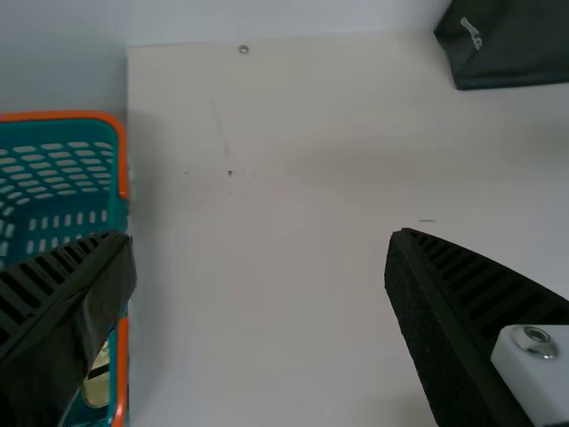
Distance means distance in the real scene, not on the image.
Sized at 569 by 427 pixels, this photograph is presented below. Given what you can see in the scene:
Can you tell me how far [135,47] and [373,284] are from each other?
0.47 meters

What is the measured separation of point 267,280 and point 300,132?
8.13 inches

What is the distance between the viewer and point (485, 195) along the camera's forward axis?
0.46m

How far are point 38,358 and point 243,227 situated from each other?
355 mm

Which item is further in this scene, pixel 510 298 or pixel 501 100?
pixel 501 100

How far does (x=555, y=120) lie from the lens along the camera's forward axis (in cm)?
51.7

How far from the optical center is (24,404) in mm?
65

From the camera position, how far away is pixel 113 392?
296 millimetres

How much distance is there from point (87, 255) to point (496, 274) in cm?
11.0

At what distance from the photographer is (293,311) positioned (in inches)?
15.40

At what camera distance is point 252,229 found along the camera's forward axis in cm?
42.2

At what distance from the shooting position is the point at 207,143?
1.508 ft

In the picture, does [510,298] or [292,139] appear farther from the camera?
[292,139]

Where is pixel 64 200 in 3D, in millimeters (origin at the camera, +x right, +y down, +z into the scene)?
(-356, -12, 556)

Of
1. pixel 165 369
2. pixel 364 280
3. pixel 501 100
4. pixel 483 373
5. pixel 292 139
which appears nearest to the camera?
pixel 483 373

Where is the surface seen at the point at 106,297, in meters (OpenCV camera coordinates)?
(-0.048, 0.024, 0.093)

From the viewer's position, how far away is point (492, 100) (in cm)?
52.3

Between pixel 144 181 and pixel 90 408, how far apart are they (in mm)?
292

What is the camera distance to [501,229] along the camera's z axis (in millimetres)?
447

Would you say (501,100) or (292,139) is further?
(501,100)

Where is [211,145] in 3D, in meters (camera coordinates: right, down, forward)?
(-0.097, -0.083, 0.459)

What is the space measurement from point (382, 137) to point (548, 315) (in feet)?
1.43

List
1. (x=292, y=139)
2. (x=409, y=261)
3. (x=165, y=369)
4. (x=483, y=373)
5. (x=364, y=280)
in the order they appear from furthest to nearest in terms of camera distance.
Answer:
(x=292, y=139), (x=364, y=280), (x=165, y=369), (x=409, y=261), (x=483, y=373)
